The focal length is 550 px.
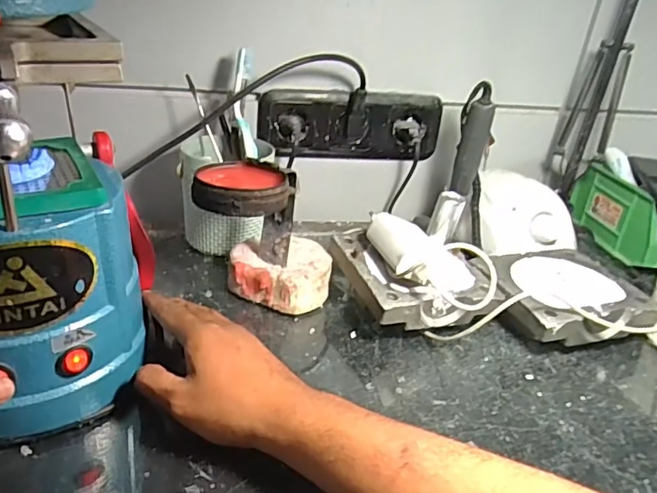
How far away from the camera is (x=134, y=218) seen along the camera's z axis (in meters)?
0.469

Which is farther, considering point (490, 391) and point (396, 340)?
point (396, 340)

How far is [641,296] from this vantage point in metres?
0.515

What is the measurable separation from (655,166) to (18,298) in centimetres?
75.8

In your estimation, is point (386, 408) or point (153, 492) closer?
point (153, 492)

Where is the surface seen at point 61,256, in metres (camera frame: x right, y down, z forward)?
(-0.158, 0.006, 0.319)

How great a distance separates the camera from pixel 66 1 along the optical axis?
0.906 feet

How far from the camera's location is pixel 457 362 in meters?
0.477

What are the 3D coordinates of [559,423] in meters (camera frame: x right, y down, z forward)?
(0.170, 0.131, 0.422)

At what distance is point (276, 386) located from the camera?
0.348 metres

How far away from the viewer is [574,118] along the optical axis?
0.674m

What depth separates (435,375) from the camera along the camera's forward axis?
1.494 ft

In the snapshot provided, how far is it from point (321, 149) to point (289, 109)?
0.062m

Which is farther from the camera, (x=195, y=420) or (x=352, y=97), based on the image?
(x=352, y=97)

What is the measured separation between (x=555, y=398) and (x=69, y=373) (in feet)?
1.178

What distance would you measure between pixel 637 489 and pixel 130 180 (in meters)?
0.556

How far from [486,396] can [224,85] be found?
0.423 m

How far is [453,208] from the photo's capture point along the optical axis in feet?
1.804

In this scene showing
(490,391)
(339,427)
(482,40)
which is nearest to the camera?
(339,427)

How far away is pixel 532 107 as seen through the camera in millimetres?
728

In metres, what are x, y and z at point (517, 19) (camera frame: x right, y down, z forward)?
(0.240, -0.289, 0.727)

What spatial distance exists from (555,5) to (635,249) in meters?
0.309

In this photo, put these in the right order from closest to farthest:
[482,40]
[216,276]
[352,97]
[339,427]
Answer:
1. [339,427]
2. [216,276]
3. [352,97]
4. [482,40]
